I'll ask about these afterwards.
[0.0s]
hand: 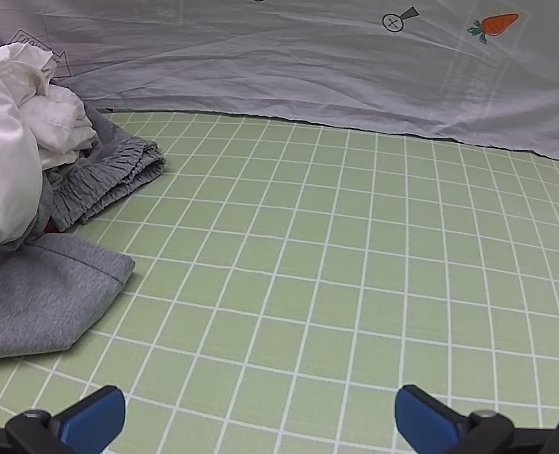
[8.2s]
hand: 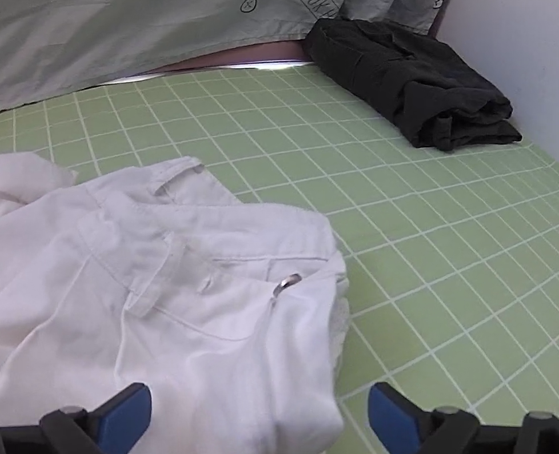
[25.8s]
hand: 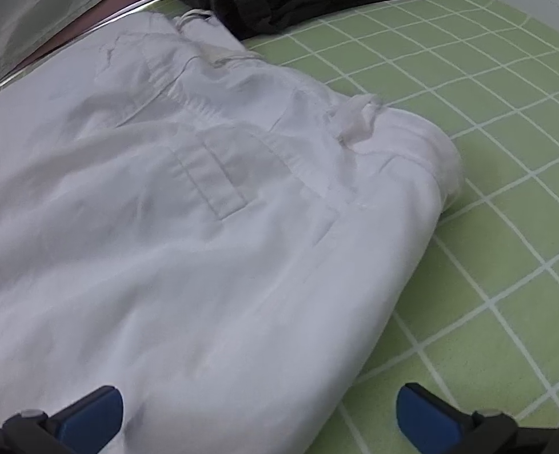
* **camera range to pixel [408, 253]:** 13.8 cm
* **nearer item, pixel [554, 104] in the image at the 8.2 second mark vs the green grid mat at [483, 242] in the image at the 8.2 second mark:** The green grid mat at [483, 242] in the image at the 8.2 second mark
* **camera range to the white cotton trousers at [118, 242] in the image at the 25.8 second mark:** 20.1 cm
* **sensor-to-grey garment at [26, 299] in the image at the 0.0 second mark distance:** 31.5 cm
